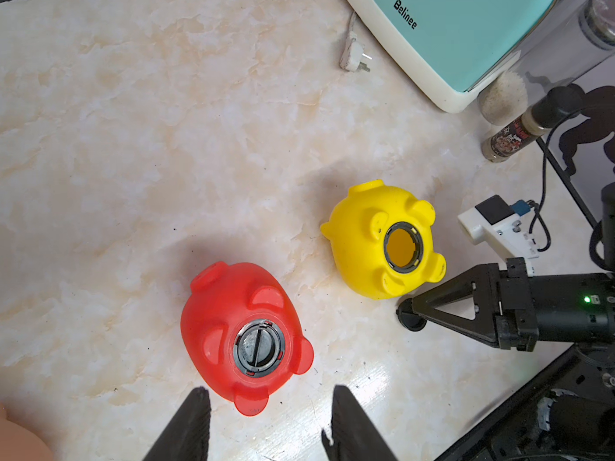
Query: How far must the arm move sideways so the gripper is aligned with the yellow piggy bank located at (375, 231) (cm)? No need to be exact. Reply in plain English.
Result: Around 10 centimetres right.
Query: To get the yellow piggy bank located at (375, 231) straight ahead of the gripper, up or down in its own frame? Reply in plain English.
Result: It's down in the gripper's frame.
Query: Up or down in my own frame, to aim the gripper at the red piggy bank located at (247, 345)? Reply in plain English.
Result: Move down.
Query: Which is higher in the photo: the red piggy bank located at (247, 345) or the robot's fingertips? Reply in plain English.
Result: The red piggy bank located at (247, 345) is higher in the photo.
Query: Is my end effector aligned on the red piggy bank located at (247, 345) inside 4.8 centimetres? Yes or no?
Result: No.
